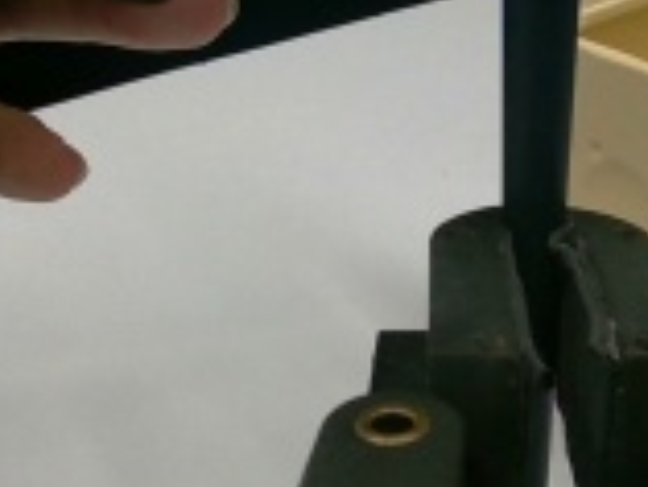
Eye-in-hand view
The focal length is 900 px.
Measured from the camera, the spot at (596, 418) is 7.5 centimetres away.
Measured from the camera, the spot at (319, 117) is 48.7 centimetres away.
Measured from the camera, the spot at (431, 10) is 61.4 centimetres away.
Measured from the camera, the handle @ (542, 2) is 7.5 centimetres away.
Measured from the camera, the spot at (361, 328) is 32.9 centimetres away.
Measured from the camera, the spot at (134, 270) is 38.2 centimetres away.
